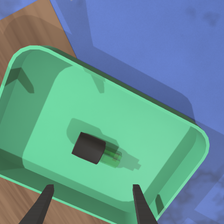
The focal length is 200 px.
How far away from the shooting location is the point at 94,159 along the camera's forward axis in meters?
0.152

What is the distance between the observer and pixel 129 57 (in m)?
0.147

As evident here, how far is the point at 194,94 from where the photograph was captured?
6.13 inches

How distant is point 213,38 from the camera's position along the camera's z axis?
0.470ft

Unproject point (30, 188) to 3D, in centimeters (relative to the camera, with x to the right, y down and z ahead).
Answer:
(-6.3, 6.0, 15.7)

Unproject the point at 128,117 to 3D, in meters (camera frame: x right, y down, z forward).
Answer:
(0.013, 0.005, 0.158)

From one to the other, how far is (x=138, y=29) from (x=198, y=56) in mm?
47

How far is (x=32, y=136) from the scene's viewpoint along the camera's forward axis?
0.162 m

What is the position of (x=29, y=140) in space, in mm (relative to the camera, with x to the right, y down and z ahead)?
(-67, 23, 163)

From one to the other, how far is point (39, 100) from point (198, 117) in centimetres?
12.4

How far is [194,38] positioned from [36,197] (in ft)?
0.611

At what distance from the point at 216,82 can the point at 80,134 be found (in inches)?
4.25

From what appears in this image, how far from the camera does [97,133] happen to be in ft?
0.531

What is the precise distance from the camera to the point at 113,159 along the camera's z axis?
0.507 feet

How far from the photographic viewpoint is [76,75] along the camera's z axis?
0.147 meters

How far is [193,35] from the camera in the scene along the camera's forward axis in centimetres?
14.2
